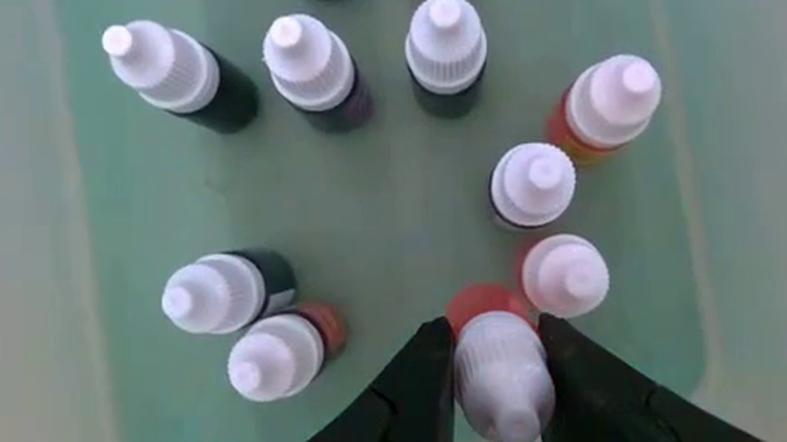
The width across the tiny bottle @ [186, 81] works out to 16 millimeters.
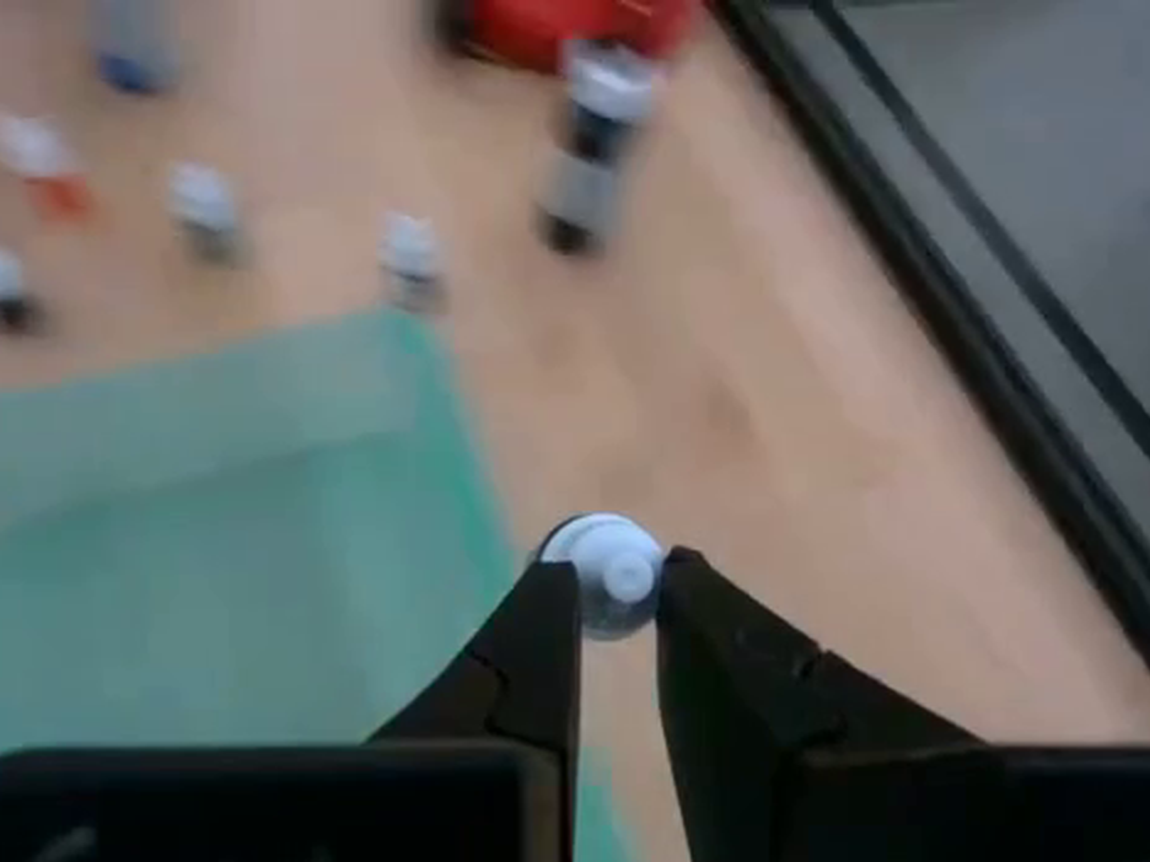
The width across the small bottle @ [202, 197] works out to 24 millimeters.
